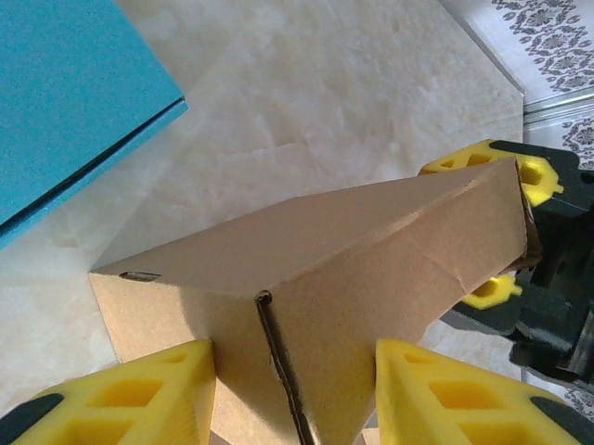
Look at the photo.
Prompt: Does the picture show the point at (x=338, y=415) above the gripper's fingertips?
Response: No.

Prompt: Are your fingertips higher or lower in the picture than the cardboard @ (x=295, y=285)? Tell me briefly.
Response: In the picture, the fingertips appear lower than the cardboard @ (x=295, y=285).

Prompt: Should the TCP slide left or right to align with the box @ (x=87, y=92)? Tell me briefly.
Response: left

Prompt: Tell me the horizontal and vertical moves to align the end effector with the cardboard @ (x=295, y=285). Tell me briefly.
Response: Approximately 0.0 inches right and 1.0 inches up.

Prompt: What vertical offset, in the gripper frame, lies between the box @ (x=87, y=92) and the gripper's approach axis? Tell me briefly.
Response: 2.1 inches up.

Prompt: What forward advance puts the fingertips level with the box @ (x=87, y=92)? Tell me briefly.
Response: The box @ (x=87, y=92): 4.0 inches.

